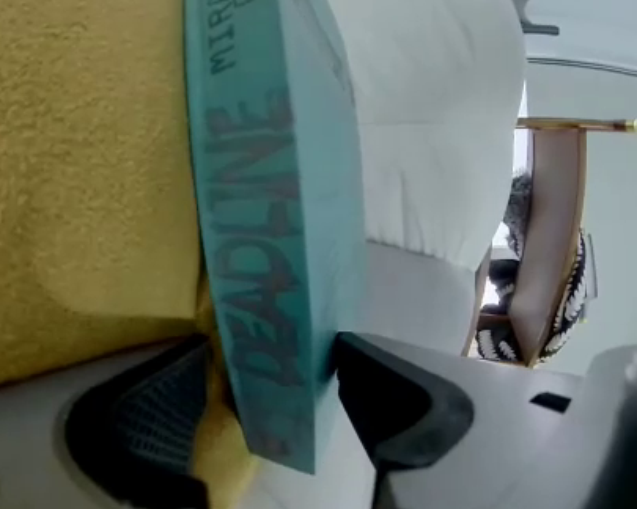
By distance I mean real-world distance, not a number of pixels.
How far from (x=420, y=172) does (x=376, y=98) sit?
10.0cm

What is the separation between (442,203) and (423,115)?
0.369 feet

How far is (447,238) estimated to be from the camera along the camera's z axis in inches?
12.59

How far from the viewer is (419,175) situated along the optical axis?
26.9cm

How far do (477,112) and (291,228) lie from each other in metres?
0.331

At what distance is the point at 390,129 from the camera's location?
0.241 metres

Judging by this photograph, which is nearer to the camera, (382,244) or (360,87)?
(360,87)

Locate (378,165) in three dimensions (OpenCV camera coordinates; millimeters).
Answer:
(68, -96, 252)

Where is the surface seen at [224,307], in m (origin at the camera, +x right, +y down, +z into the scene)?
(-0.028, 0.017, 0.068)

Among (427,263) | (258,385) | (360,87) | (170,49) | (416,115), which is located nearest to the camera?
(170,49)

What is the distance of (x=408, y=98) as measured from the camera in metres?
0.225

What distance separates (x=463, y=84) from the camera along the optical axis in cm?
22.5

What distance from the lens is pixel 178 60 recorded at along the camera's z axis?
0.047 m

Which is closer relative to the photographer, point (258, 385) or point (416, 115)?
point (258, 385)

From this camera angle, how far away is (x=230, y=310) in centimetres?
6.8

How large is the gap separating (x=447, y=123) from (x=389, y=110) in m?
0.080

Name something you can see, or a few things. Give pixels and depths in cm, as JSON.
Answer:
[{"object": "thin teal book", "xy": [263, 181], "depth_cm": 5.7}]

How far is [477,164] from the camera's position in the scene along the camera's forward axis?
11.35 inches
